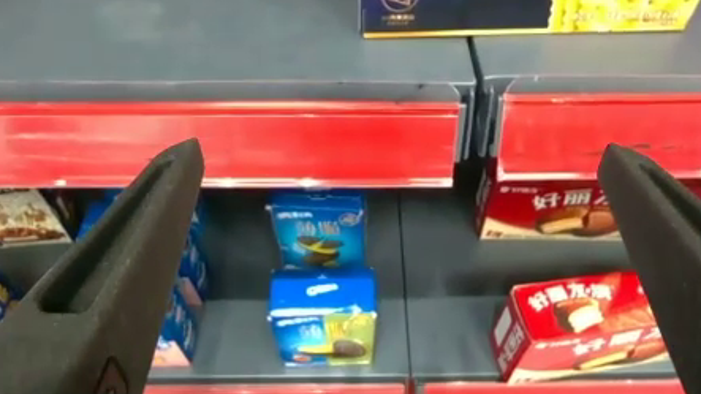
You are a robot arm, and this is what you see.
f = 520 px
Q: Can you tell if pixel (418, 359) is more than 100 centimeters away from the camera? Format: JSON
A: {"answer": false}
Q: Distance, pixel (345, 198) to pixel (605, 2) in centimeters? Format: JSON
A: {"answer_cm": 33.4}
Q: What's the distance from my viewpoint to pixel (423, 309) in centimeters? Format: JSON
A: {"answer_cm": 59.6}
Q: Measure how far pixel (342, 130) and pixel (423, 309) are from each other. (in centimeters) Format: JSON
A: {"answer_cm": 40.6}
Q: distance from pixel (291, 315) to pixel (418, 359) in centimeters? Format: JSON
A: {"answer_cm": 17.3}
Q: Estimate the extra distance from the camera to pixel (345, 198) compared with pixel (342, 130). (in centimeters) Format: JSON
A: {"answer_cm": 29.6}
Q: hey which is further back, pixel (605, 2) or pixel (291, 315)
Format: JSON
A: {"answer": "pixel (291, 315)"}
